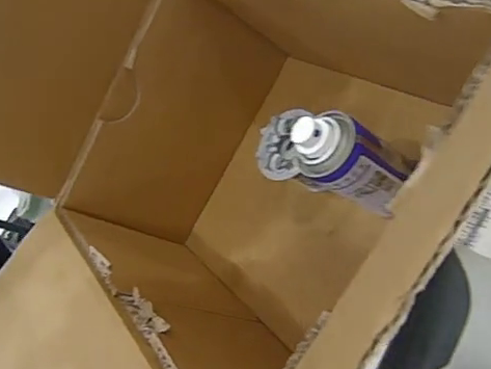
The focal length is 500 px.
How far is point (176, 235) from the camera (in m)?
0.52
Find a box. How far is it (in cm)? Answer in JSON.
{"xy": [179, 330], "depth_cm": 33.7}
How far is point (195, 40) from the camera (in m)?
0.43
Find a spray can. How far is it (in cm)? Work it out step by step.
Location: (341, 158)
Edges: (328, 191), (361, 126)
Apparent size = √((361 - 328)² + (191 - 126)²) = 73 px
Physical size ≈ 4.5 cm
Depth = focal length · physical size / apparent size = 500 · 4.5 / 73 = 30.8 cm
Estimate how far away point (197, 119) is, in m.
0.47
